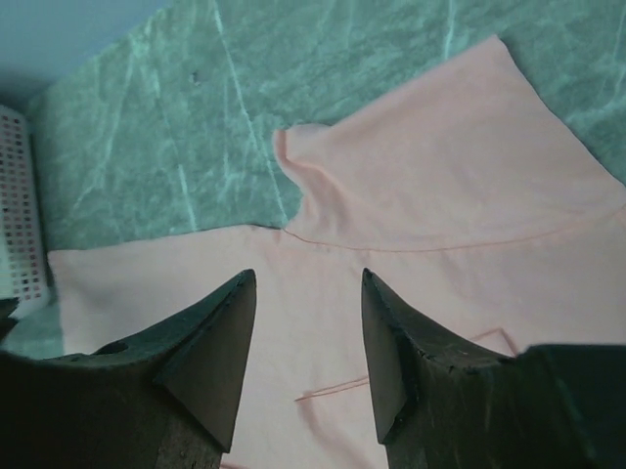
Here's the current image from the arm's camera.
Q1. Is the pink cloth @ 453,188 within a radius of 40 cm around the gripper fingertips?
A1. Yes

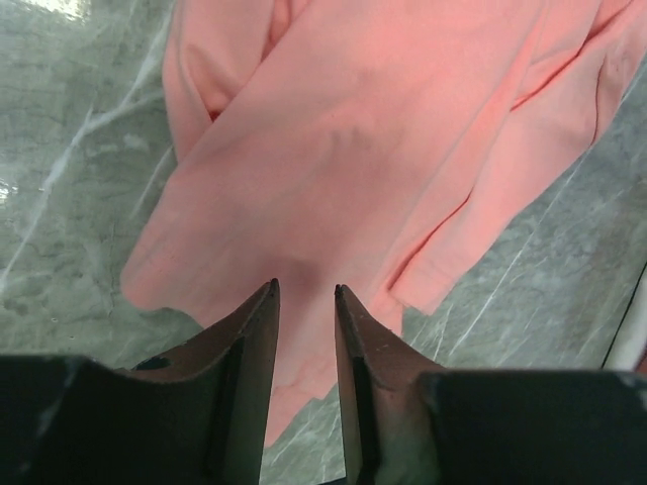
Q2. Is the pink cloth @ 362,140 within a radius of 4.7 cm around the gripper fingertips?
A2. No

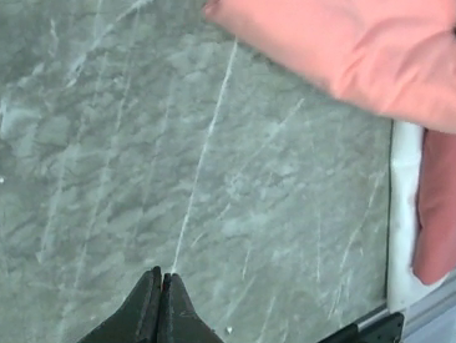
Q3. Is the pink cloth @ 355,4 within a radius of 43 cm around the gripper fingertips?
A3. Yes

